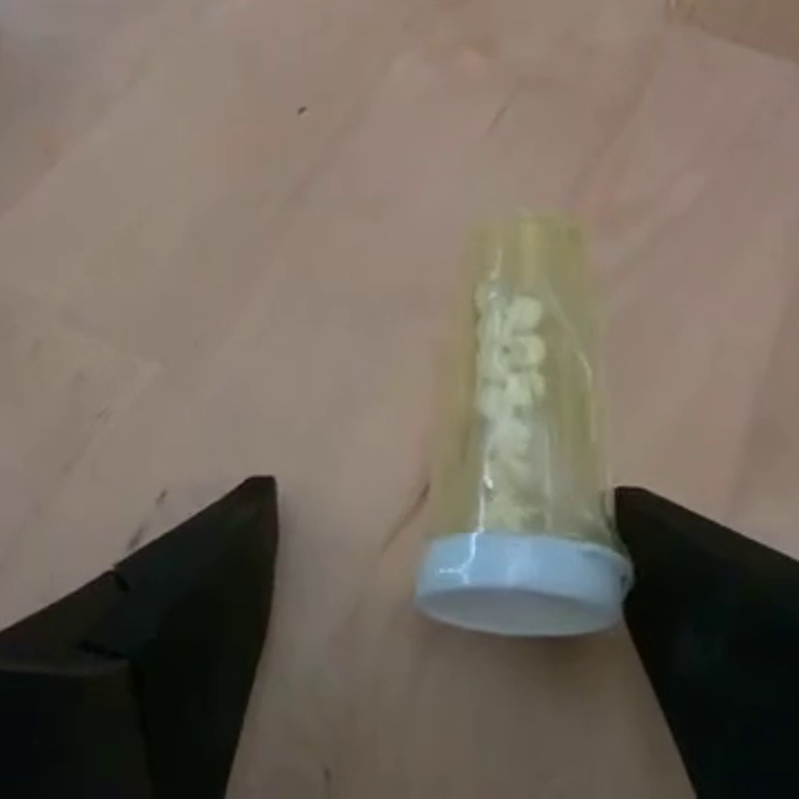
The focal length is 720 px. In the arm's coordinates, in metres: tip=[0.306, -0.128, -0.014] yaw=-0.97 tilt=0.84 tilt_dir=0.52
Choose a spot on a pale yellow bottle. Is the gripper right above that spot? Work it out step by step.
Pale yellow bottle: pixel (520, 422)
Where the gripper would land: (441, 531)
Gap right in the picture ≈ 0.008 m
Gap up in the picture ≈ 0.009 m
Picture right, in the arm's axes = (cos(yaw), sin(yaw)) = (cos(-0.97), sin(-0.97)) = (0.565, -0.825)
Picture up, in the arm's axes = (-sin(yaw), cos(yaw)) = (0.825, 0.565)
Move = gap right × picture right + gap up × picture up = 0.008 × (0.565, -0.825) + 0.009 × (0.825, 0.565) = (0.012, -0.002) m
New position = tip + move = (0.306, -0.128) + (0.012, -0.002) = (0.318, -0.130) m
Distance to move = √(0.012² + (-0.002)²) = 0.012 m
Lined up (within 0.02 m)? 0.012 < 0.02, so yes
